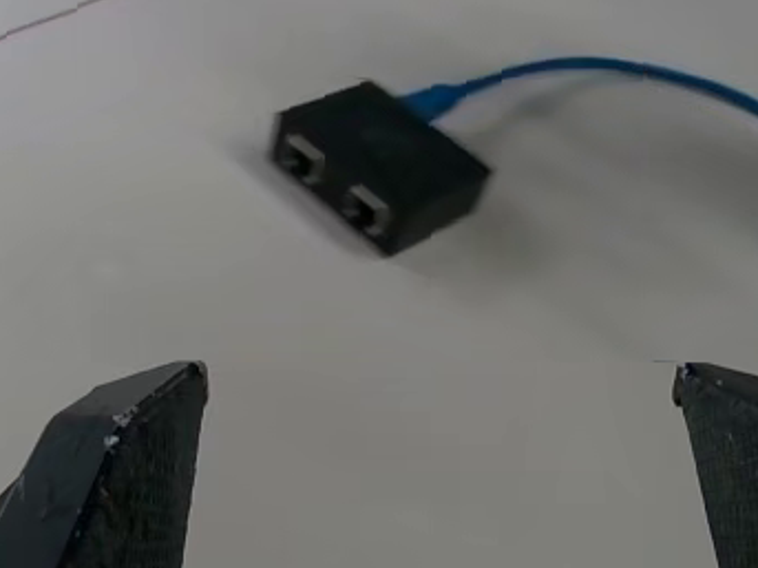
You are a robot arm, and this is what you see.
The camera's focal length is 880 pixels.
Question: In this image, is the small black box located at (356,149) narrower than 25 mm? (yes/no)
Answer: No.

